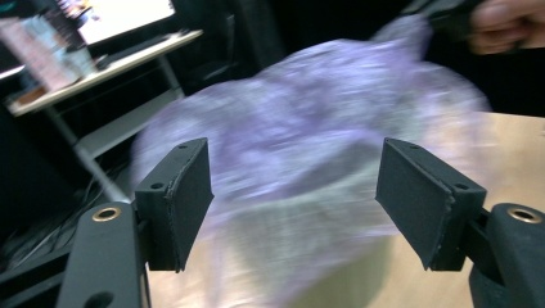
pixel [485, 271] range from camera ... 0.06 metres
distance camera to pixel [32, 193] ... 1.45 metres
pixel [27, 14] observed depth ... 1.42 metres
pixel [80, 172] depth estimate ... 1.77 metres
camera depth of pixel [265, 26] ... 1.48 metres
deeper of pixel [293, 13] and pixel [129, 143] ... pixel [129, 143]
